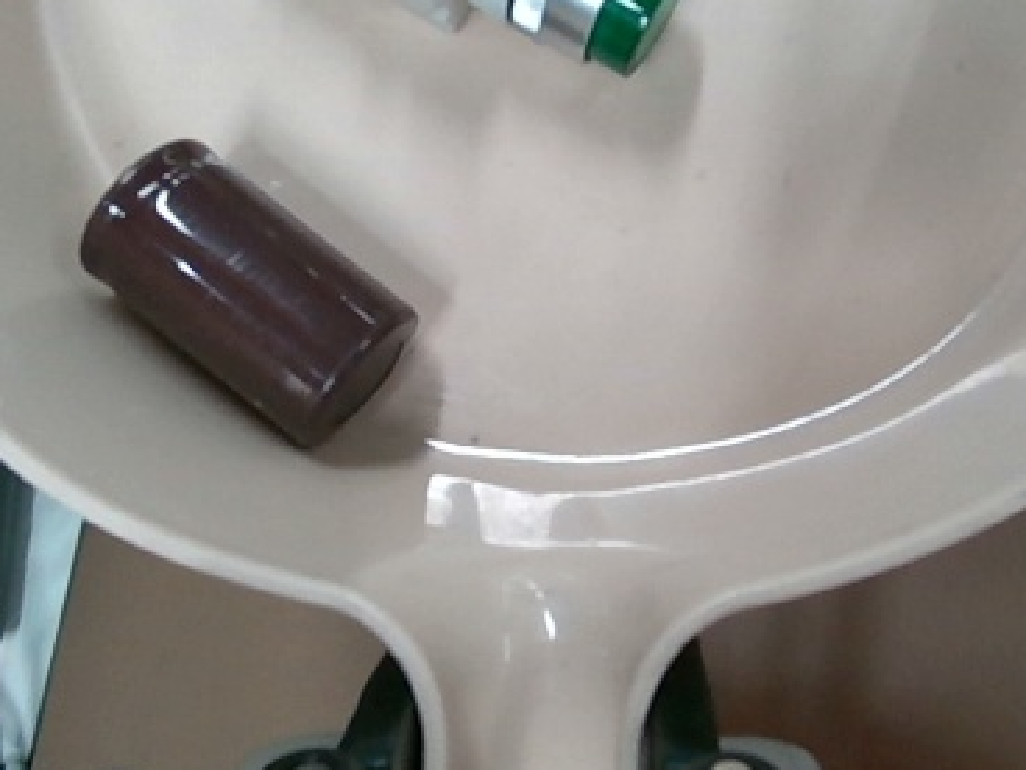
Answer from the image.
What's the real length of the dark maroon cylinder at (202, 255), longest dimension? That's around 5.7 cm.
